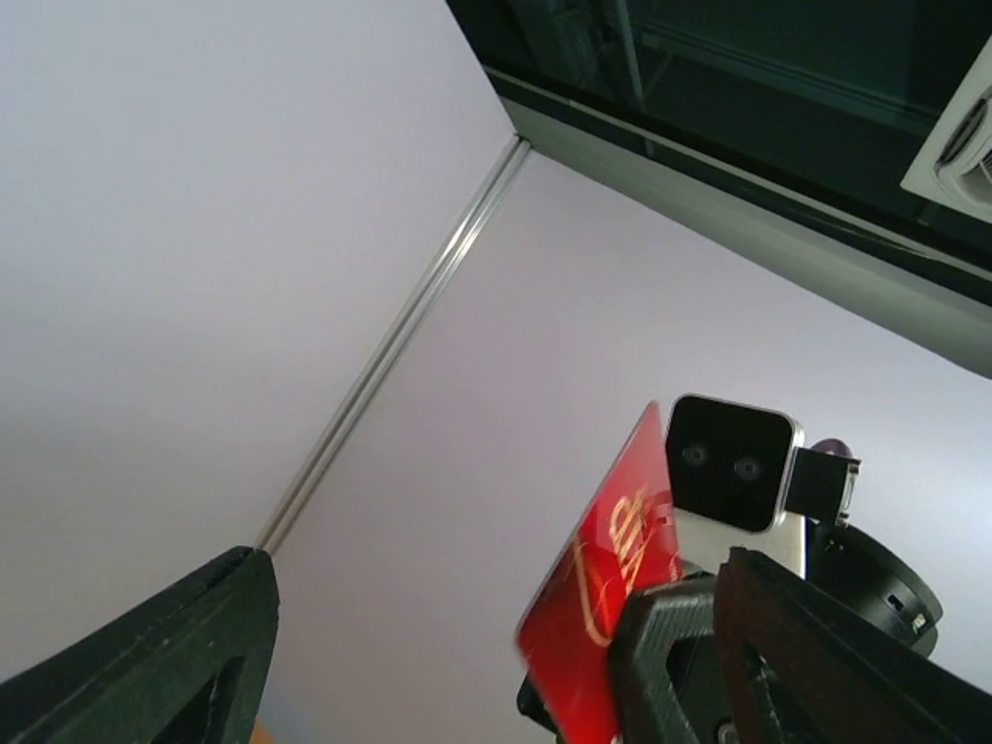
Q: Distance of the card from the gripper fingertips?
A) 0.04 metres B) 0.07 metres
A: A)
